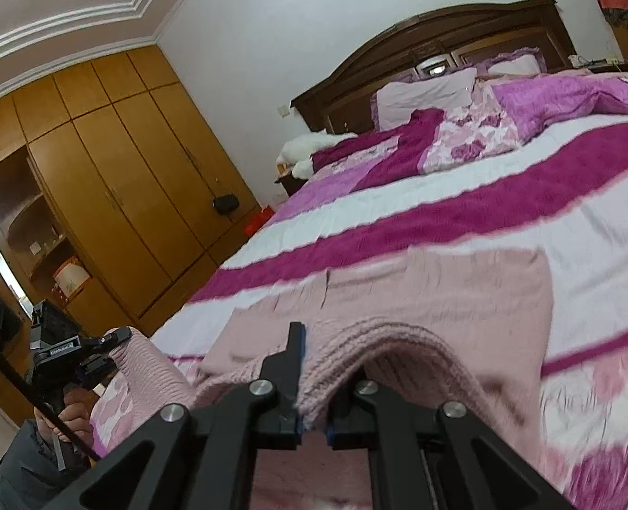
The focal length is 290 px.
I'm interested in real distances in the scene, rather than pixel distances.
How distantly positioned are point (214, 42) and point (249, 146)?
3.522 feet

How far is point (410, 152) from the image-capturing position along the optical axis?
2.595 feet

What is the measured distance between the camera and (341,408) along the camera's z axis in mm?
77

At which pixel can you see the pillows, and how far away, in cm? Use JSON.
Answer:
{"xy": [425, 89], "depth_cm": 135.6}

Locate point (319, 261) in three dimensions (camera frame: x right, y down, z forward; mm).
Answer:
(11, 14, 563)

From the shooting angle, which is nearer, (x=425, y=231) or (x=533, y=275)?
(x=533, y=275)

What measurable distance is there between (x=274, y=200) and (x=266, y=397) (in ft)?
8.872

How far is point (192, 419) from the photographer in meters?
0.068

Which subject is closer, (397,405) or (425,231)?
(397,405)

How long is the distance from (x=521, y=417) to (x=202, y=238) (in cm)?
235.0

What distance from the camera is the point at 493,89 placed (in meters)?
0.650

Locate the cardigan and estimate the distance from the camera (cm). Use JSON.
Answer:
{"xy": [411, 307], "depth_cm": 31.0}

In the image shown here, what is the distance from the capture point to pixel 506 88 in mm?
575

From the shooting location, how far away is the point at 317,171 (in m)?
1.762

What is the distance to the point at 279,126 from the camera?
218.4 centimetres

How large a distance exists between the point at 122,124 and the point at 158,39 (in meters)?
1.224

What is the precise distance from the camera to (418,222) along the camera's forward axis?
18.12 inches

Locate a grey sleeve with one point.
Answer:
(8, 488)

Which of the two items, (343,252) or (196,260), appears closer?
(343,252)

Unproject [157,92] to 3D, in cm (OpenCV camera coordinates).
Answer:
(-142.5, -151.1, 201.3)
